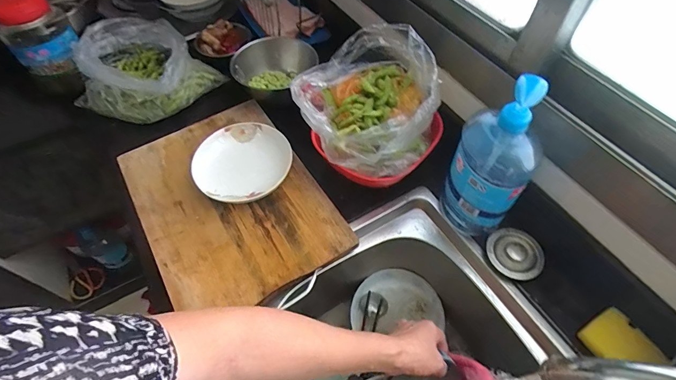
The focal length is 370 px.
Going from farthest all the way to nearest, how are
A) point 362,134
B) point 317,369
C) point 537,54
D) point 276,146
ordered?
point 276,146, point 362,134, point 537,54, point 317,369

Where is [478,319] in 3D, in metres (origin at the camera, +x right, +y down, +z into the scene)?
(0.262, 0.240, 0.689)

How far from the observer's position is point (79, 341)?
0.232 meters

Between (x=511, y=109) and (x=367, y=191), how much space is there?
655mm

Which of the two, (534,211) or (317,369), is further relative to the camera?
(534,211)

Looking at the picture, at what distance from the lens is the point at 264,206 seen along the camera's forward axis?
633 mm

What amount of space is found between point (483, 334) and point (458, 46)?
0.566 metres

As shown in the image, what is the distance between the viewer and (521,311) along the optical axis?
56.2 cm

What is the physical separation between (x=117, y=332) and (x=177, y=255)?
1.107ft

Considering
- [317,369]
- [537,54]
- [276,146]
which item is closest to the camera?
[317,369]

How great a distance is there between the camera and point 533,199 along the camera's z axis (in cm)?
58.0

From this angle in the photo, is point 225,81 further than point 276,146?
Yes

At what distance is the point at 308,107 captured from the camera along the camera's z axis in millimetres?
587

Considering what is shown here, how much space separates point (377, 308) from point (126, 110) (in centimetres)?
63.6

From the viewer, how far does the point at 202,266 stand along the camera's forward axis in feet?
1.869

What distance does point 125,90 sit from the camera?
0.703m

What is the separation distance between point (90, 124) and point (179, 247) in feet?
1.424

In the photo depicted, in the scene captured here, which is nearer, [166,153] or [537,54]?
[537,54]

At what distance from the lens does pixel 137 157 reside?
68.0cm

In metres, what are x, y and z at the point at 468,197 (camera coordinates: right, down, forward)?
(0.195, 0.011, 0.551)

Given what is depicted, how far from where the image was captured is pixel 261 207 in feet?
2.074

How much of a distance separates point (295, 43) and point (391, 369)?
0.631 m

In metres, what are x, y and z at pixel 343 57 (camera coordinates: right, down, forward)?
(0.009, -0.226, 0.623)
